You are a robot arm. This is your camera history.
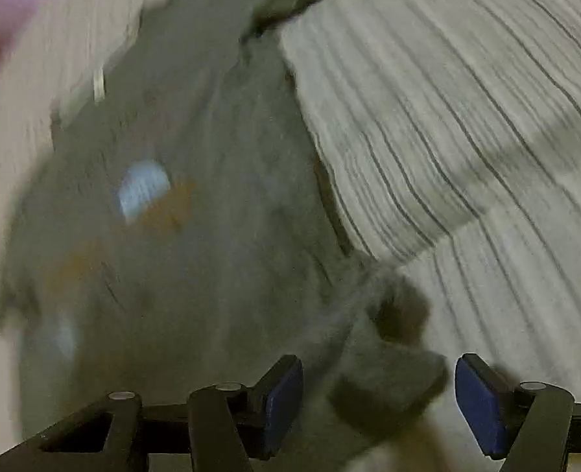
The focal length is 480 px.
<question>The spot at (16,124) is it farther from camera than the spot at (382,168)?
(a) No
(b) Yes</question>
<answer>(b) Yes</answer>
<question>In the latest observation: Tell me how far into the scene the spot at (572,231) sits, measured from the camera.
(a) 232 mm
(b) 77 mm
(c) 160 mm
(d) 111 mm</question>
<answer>(c) 160 mm</answer>
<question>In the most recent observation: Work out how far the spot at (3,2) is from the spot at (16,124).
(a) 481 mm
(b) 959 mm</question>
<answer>(b) 959 mm</answer>
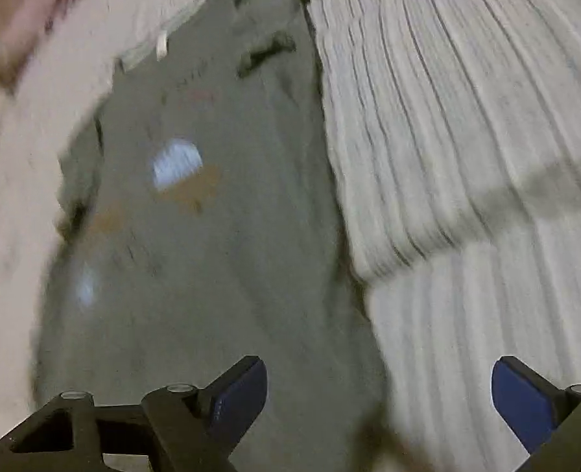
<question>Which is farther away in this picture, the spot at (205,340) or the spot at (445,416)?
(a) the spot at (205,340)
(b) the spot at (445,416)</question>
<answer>(a) the spot at (205,340)</answer>
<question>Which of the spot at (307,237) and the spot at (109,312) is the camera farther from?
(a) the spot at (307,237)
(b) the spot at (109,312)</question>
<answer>(b) the spot at (109,312)</answer>
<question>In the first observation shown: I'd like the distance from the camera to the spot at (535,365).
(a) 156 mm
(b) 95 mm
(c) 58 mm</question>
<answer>(a) 156 mm</answer>
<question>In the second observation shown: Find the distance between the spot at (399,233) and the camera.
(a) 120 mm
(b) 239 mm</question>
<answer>(b) 239 mm</answer>
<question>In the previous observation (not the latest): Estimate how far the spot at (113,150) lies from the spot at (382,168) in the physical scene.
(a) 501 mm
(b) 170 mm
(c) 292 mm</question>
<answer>(c) 292 mm</answer>
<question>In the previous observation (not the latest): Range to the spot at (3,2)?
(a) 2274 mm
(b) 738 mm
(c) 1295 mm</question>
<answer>(c) 1295 mm</answer>
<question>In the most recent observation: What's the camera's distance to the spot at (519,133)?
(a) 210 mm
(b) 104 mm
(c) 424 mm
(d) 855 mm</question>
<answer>(a) 210 mm</answer>
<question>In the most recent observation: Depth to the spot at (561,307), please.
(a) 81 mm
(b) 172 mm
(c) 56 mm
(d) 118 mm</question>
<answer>(b) 172 mm</answer>
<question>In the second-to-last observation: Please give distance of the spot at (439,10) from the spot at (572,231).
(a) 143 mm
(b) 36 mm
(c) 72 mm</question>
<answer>(a) 143 mm</answer>
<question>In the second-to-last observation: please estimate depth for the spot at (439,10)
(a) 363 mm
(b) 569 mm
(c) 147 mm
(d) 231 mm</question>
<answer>(d) 231 mm</answer>
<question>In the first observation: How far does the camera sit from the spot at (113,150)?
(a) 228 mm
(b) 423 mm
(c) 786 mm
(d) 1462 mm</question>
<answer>(b) 423 mm</answer>
